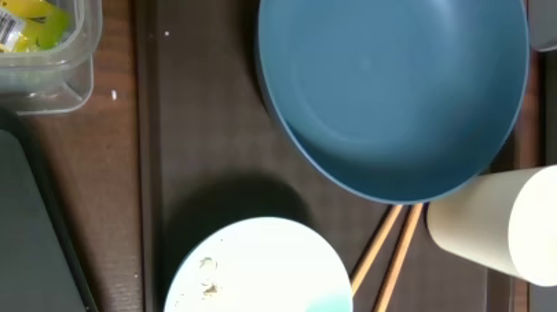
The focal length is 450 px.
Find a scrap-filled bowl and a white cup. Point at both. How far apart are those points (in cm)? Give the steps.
Scrap-filled bowl: at (260, 287), depth ≈ 29.8 cm
White cup: at (516, 223), depth ≈ 26.6 cm
Difference in the image plane ≈ 15.7 cm
Depth difference = 29.8 - 26.6 = 3.2 cm
Distance = √(difference in the image plane² + depth difference²) = √(15.7² + 3.2²) = 16.0 cm
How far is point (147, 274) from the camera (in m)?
0.29
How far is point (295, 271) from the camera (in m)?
0.30
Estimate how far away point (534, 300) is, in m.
0.38
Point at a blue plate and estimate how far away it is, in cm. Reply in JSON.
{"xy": [395, 39], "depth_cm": 32.9}
